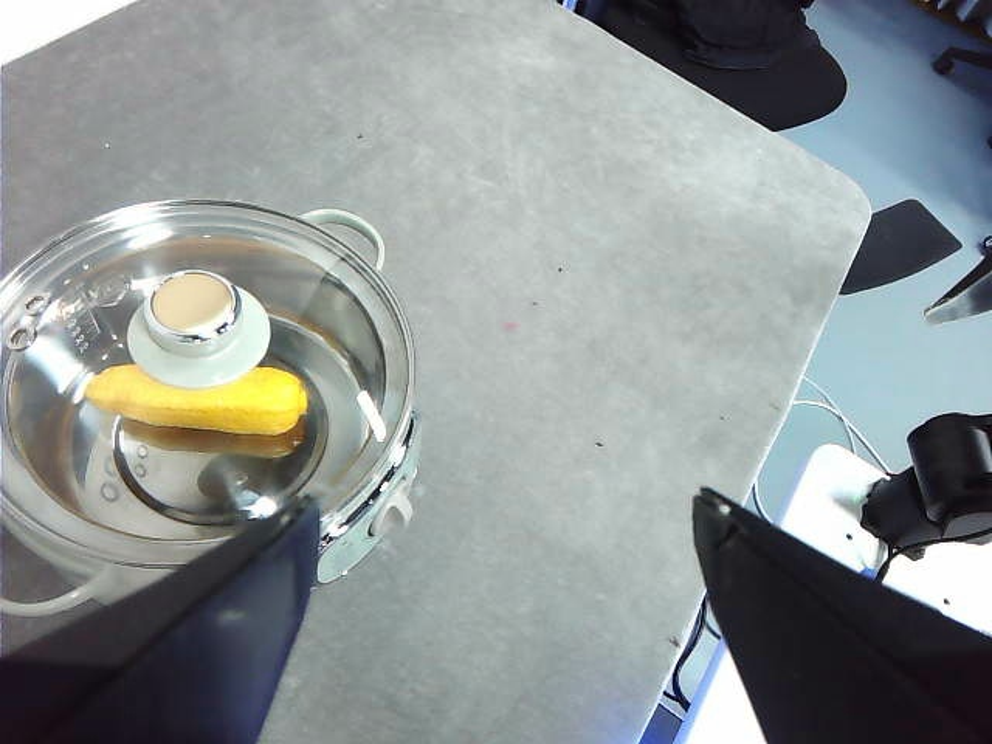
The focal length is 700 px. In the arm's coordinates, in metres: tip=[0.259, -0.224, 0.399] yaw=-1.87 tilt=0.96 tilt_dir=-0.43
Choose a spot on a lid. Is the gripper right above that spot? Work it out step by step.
Lid: at (194, 293)
Spot straight below the gripper: below the image
Error right in the image ≈ -0.132 m
Error up in the image ≈ 0.185 m
Image right, in the arm's axes = (cos(yaw), sin(yaw)) = (cos(-1.87), sin(-1.87)) = (-0.295, -0.956)
Image up, in the arm's axes = (-sin(yaw), cos(yaw)) = (0.956, -0.295)
Move = error right × image right + error up × image up = -0.132 × (-0.295, -0.956) + 0.185 × (0.956, -0.295) = (0.216, 0.072) m
New position = tip + move = (0.259, -0.224) + (0.216, 0.072) = (0.475, -0.152) m
Length of the move = √(0.216² + 0.072²) = 0.228 m
Lined up (within 0.02 m)? 0.228 ≥ 0.02, so no
